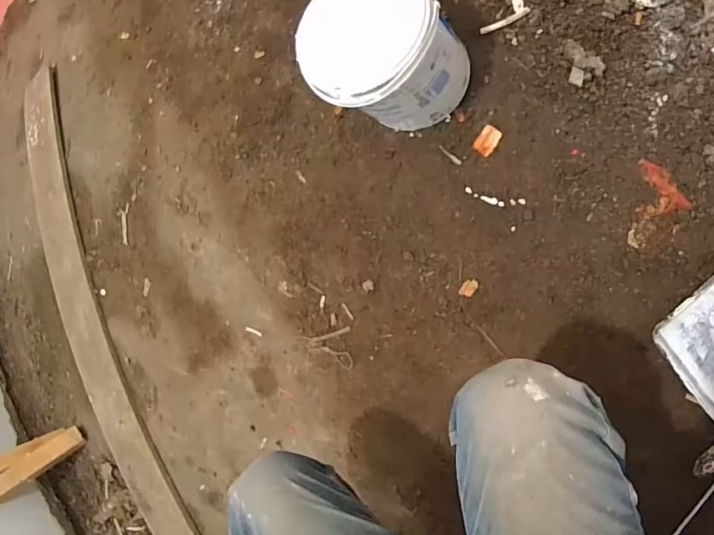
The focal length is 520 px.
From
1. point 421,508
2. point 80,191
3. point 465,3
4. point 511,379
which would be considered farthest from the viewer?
point 80,191

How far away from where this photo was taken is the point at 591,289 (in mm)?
645

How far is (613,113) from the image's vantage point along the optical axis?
61.5 centimetres

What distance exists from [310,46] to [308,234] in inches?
12.57

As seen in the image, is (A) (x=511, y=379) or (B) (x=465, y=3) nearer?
(A) (x=511, y=379)

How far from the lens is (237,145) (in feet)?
2.921

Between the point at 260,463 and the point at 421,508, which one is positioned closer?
the point at 260,463

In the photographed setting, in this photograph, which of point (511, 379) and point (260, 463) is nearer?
point (511, 379)

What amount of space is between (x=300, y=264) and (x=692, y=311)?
593 mm

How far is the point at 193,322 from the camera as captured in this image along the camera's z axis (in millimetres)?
946

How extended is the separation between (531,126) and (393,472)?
581mm

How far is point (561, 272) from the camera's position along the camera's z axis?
2.182ft

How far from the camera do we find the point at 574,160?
2.133 ft

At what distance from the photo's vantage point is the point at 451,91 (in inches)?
26.48

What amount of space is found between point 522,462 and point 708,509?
44.9 centimetres

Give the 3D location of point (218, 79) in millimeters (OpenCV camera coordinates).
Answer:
(-276, -337, 906)

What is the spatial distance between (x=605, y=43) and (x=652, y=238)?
0.285m

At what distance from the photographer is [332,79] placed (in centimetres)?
58.3

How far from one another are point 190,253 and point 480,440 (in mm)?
682

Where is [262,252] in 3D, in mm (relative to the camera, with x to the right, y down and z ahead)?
(-163, -22, 873)

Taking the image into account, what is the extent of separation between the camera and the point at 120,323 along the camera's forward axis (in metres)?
1.033

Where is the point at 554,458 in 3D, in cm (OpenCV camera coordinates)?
(15.4, 16.4, 38.8)

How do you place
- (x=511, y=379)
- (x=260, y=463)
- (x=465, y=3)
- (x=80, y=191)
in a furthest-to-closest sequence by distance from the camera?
(x=80, y=191) > (x=465, y=3) > (x=260, y=463) > (x=511, y=379)
